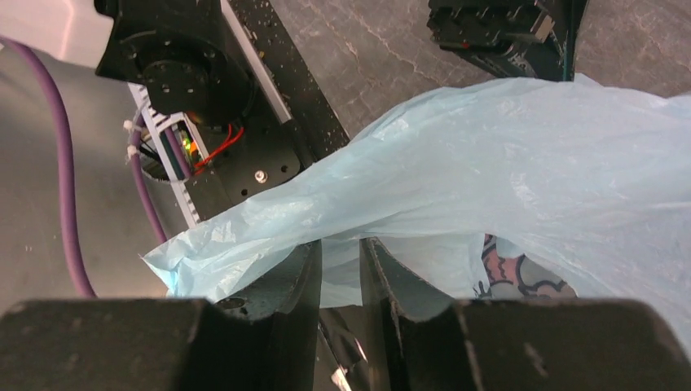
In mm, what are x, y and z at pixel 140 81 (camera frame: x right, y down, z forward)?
(-126, -72, 217)

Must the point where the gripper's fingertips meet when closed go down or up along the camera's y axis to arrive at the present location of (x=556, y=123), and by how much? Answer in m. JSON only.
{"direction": "up", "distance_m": 0.061}

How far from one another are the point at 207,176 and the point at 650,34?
382 mm

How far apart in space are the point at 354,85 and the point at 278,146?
0.087 m

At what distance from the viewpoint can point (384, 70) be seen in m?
0.309

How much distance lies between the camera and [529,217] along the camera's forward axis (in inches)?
8.05

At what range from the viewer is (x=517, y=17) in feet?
0.512

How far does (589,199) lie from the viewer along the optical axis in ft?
0.674

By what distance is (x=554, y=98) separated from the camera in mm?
213

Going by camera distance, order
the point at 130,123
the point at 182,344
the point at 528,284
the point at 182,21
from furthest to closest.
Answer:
the point at 130,123 > the point at 528,284 > the point at 182,21 > the point at 182,344

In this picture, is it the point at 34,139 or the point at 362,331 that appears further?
the point at 34,139

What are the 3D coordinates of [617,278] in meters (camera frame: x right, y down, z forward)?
(0.163, 0.049, 0.208)

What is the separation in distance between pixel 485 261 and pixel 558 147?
0.339 feet

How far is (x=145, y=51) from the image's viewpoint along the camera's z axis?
0.196 meters

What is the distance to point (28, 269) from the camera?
0.334m

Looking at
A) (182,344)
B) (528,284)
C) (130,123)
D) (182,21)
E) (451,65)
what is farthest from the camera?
(130,123)

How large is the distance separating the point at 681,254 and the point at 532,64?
0.144 metres

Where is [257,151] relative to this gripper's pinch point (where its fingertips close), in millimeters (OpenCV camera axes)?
(-74, -56, 156)

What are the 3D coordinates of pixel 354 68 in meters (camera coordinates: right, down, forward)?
(0.010, -0.116, 0.315)

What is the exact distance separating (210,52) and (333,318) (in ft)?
0.686

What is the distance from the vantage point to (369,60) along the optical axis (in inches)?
12.33

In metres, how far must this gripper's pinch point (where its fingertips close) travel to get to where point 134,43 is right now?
0.154

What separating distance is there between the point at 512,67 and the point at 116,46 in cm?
21.6

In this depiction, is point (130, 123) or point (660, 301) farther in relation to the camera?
point (130, 123)

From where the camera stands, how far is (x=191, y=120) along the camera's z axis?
30.4 cm

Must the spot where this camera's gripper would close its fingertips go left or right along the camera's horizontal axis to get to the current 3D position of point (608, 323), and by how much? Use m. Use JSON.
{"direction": "right", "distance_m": 0.026}

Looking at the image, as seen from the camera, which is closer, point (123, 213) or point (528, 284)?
point (528, 284)
